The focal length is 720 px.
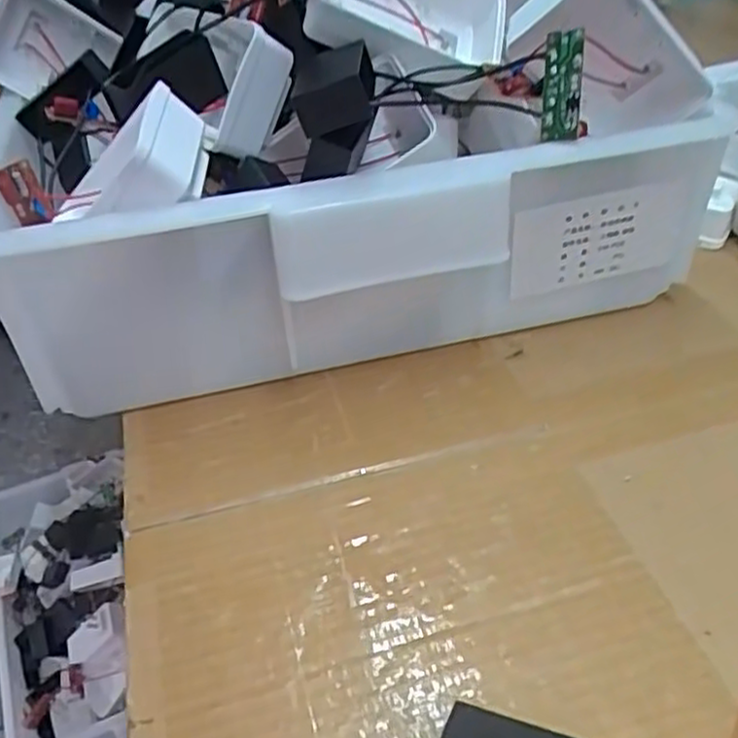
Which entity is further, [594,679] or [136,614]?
[136,614]

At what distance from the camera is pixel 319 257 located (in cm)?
28.2

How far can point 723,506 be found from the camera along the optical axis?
0.921 ft

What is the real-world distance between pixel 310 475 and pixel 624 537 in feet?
0.42

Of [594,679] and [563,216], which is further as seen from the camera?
[563,216]

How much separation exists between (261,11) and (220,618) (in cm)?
25.5

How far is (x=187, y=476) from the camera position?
309mm

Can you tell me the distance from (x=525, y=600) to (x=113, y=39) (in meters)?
0.35

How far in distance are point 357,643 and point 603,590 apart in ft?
0.29

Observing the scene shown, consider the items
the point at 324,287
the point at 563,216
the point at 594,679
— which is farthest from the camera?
the point at 563,216

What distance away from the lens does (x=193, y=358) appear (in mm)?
326

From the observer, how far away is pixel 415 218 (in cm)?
28.5

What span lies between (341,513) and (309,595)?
38 mm

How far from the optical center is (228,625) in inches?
9.98

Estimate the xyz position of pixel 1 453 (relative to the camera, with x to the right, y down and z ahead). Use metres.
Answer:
(-0.755, 0.174, 1.481)

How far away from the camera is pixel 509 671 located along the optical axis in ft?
0.76

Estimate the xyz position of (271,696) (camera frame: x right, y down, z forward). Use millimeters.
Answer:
(-31, 105, 231)

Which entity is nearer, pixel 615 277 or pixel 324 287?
pixel 324 287

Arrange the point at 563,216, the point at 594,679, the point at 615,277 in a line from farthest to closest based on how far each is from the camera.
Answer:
the point at 615,277
the point at 563,216
the point at 594,679

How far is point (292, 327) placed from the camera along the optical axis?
31.9 cm

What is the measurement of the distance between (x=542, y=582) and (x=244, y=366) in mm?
165

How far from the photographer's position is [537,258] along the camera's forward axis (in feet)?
1.14

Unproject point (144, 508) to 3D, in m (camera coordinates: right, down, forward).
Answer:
(-0.092, 0.057, 0.296)
